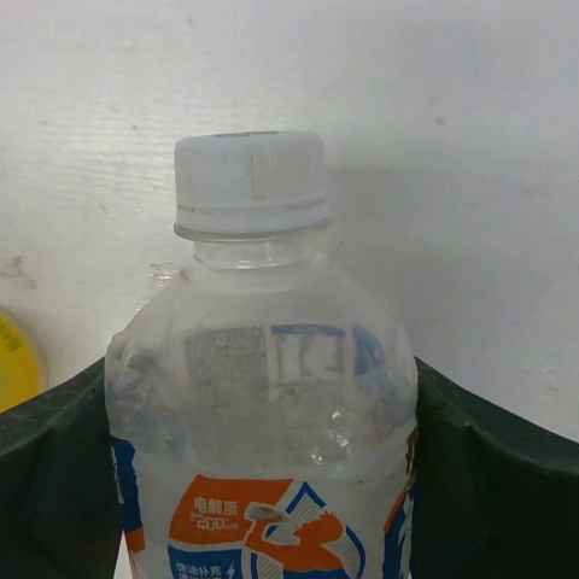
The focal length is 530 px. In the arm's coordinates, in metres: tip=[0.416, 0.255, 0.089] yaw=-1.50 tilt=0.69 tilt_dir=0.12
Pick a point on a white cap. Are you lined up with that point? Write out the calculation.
White cap: at (247, 174)
Going straight down, the gripper lands at: (264, 353)
Error right in the picture ≈ -0.002 m
Error up in the picture ≈ 0.049 m
Picture right, in the arm's axes = (cos(yaw), sin(yaw)) = (cos(-1.50), sin(-1.50)) = (0.071, -0.997)
Picture up, in the arm's axes = (-sin(yaw), cos(yaw)) = (0.997, 0.071)
Move = error right × picture right + error up × picture up = -0.002 × (0.071, -0.997) + 0.049 × (0.997, 0.071) = (0.049, 0.005) m
Target = tip + move = (0.416, 0.255) + (0.049, 0.005) = (0.465, 0.260) m
Distance to move = √(0.049² + 0.005²) = 0.049 m
Lined up (within 0.02 m)? 0.049 ≥ 0.02, so no
